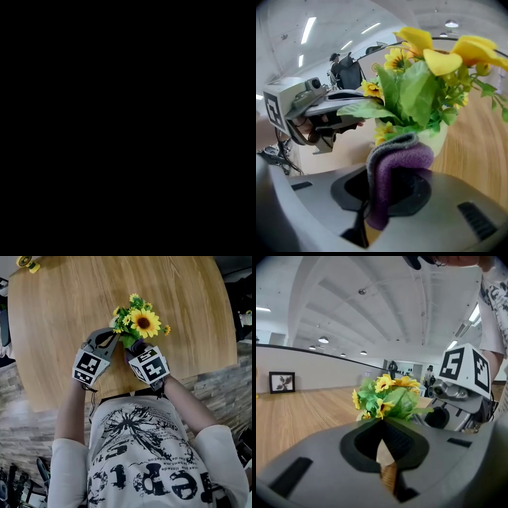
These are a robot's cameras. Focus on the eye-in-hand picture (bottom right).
1. Give me the direct distance from the foliage at column 388, row 399 to pixel column 439, row 336.
A. 4.90 metres
B. 3.36 metres
A.
2. What's the distance to the foliage at column 388, row 399 from the camera position?
A. 0.12 metres
B. 0.06 metres
A.
3. Looking at this photo, what's the depth of pixel column 338, row 367?
A. 0.32 metres
B. 0.93 metres
C. 0.55 metres
D. 1.59 metres
C.
4. Pixel column 382, row 341 — depth?
A. 11.38 metres
B. 7.86 metres
C. 5.42 metres
D. 16.50 metres
C.
